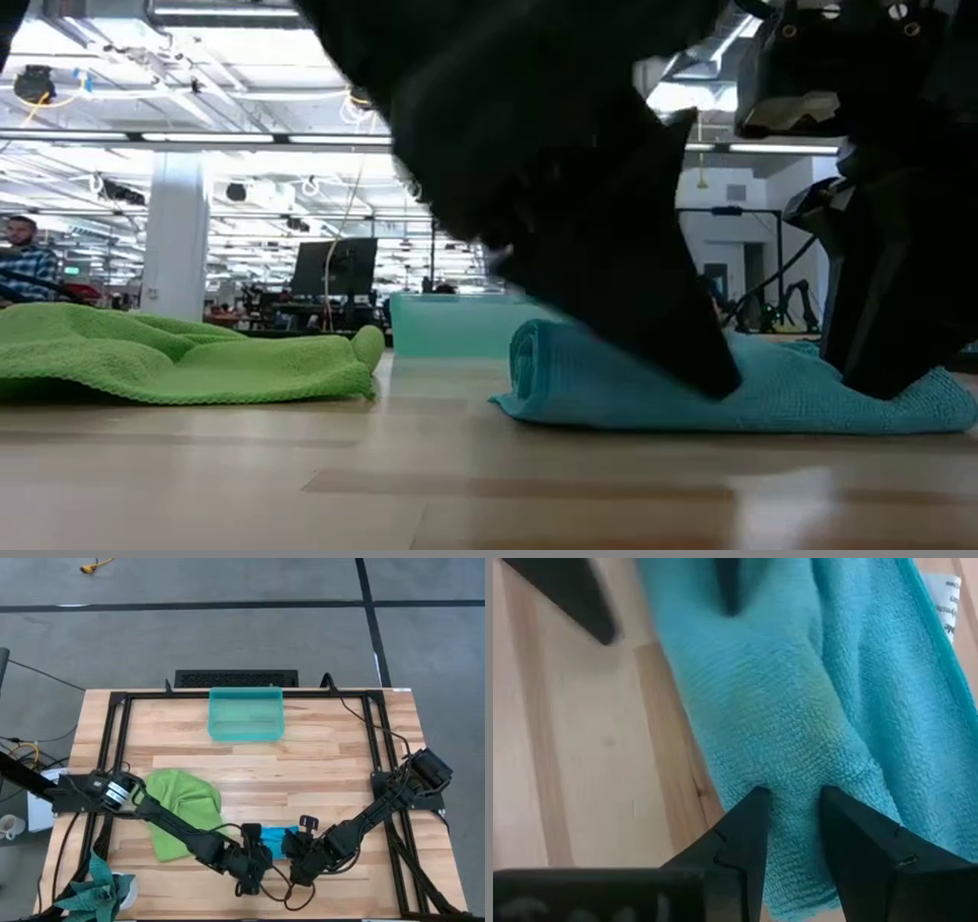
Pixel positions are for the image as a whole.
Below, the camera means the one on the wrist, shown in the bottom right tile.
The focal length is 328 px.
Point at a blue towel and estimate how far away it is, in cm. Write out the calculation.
Position in the image: (843, 710)
Opposite edges: (704, 757), (956, 657)
Span in the image = sqrt((956 - 704)^2 + (757 - 657)^2) = 271 px
Physical span: about 9.1 cm
Depth = focal length * physical span / span in the image = 328 * 9.1 / 271 = 11.0 cm
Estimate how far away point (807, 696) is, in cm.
10.0
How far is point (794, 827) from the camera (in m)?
0.098
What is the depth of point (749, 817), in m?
0.079
